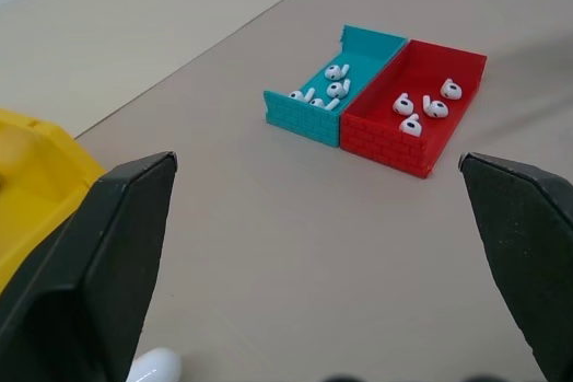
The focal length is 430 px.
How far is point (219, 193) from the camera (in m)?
0.305
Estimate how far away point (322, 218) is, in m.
0.281
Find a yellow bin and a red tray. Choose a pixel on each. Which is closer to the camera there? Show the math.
Yellow bin: at (44, 168), depth ≈ 27.7 cm
Red tray: at (370, 132), depth ≈ 30.9 cm
Comparison: 27.7 < 30.9
Answer: yellow bin
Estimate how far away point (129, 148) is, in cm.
35.2
